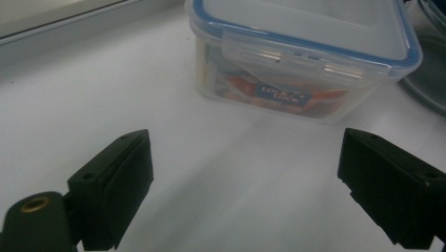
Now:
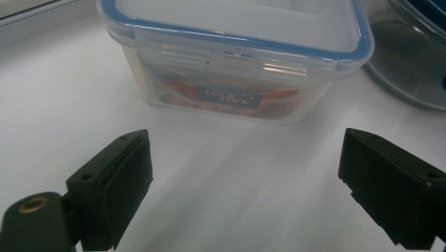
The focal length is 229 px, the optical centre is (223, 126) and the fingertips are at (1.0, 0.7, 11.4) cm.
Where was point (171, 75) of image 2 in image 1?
[238, 71]
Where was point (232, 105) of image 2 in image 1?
[282, 102]
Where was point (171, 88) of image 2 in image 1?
[231, 83]
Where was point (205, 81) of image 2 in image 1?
[267, 78]
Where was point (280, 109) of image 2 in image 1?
[324, 109]
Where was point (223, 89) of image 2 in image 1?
[280, 86]
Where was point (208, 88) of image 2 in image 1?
[268, 85]
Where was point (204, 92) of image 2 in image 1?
[260, 89]
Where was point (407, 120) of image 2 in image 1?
[437, 128]
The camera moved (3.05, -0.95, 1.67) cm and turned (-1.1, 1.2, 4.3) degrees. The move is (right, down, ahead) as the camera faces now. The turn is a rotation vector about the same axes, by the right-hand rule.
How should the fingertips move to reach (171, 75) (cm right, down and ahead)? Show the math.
In image 1: (238, 71)
Lens distortion: small
Without the rotation = (238, 71) rotated by (1.1, -1.2, -4.3) degrees = (229, 66)
Disparity in x = 229 - 171 = 58 px
Pixels from centre = 229 - 223 = 6 px
Depth = (focal length * move right - pixels from centre * move ahead) / disparity = (229 * 3.05 - 6 * 1.67) / 58 = (698.45 - 10.02) / 58 = 688.43 / 58 = 11.9 cm
Right of the camera = (x - centre x) * depth / focal length = (171 - 223) * 11.9 / 229 = -2.7 cm
Down from the camera = (y - centre y) * depth / focal length = (75 - 126) * 11.9 / 229 = -2.7 cm
From the fingertips = (right, down, depth) - fingertips = (-2.7, -2.7, 11.9) - (1.0, 0.7, 11.4) = (-3.7, -3.4, 0.5) cm
Would the fingertips close on that exact spot? no
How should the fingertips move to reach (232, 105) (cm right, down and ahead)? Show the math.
In image 1: (282, 102)
Lens distortion: small
Without the rotation = (282, 102) rotated by (1.1, -1.2, -4.3) degrees = (275, 94)
Disparity in x = 275 - 232 = 43 px
Pixels from centre = 275 - 223 = 52 px
Depth = (focal length * move right - pixels from centre * move ahead) / disparity = (229 * 3.05 - 52 * 1.67) / 43 = (698.45 - 86.84) / 43 = 611.61 / 43 = 14.2 cm
Right of the camera = (x - centre x) * depth / focal length = (232 - 223) * 14.2 / 229 = 0.6 cm
Down from the camera = (y - centre y) * depth / focal length = (105 - 126) * 14.2 / 229 = -1.3 cm
From the fingertips = (right, down, depth) - fingertips = (0.6, -1.3, 14.2) - (1.0, 0.7, 11.4) = (-0.4, -2.0, 2.8) cm
Would the fingertips close on that exact spot? no
